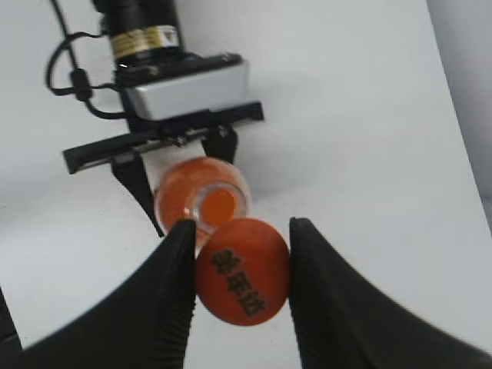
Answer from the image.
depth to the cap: 10.3 centimetres
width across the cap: 2.7 centimetres
